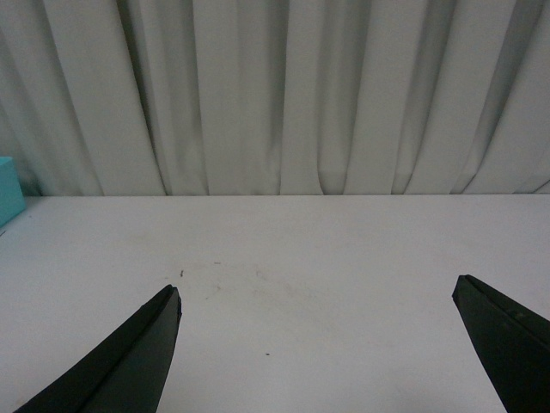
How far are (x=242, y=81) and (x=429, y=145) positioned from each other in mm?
341

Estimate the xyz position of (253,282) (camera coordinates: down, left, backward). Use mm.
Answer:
(102, 32, -488)

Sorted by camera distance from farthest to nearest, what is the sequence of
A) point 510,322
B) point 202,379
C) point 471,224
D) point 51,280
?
point 471,224, point 51,280, point 202,379, point 510,322

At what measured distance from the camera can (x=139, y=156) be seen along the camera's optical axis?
0.614 meters

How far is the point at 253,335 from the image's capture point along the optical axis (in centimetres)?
40.7

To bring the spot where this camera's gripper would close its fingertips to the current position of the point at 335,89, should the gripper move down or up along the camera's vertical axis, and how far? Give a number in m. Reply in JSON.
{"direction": "up", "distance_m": 0.223}

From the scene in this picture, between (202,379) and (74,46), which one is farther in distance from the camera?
(74,46)

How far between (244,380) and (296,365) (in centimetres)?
5.9

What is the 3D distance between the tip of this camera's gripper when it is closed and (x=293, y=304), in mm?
365

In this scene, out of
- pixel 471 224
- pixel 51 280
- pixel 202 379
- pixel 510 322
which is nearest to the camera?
pixel 510 322

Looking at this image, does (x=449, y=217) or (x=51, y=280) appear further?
(x=449, y=217)

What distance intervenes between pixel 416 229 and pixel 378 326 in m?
0.249

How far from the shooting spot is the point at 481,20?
0.488 metres

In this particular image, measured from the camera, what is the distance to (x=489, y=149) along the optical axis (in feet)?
2.001

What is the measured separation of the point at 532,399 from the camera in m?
0.072

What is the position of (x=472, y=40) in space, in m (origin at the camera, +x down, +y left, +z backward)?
(-0.253, -0.292, -0.503)

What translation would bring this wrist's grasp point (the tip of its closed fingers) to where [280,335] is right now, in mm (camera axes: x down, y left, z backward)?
(126, 2, -307)

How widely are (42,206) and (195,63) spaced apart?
0.432 metres

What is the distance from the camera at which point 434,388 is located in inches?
13.68

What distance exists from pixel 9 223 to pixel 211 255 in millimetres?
403

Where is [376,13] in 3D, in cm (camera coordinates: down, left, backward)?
(-28.0, -14.4, -48.2)

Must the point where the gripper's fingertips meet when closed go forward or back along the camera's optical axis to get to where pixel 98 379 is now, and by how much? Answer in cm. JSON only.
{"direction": "back", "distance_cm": 3.1}

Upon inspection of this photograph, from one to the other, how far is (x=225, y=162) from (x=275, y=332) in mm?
326

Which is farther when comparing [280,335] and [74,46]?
[74,46]

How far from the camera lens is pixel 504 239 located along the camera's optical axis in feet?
1.887

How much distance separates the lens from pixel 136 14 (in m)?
0.500

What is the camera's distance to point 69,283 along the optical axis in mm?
490
